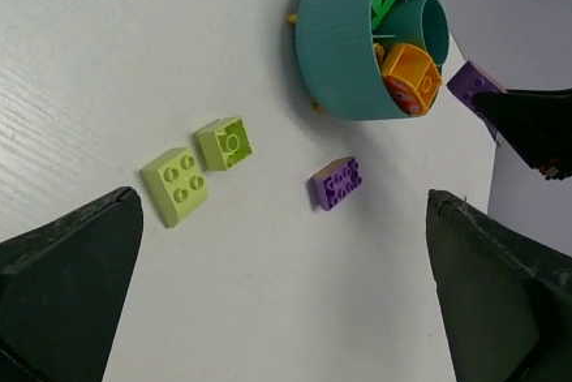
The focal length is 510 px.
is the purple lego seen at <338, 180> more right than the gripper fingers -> yes
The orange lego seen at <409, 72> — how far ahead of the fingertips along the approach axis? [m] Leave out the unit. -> 0.227
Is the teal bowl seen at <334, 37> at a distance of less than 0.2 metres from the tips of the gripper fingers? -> no
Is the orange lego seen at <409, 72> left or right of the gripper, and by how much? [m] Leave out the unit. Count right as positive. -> +0.092
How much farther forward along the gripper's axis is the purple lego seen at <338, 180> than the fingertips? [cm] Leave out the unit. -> 20.4
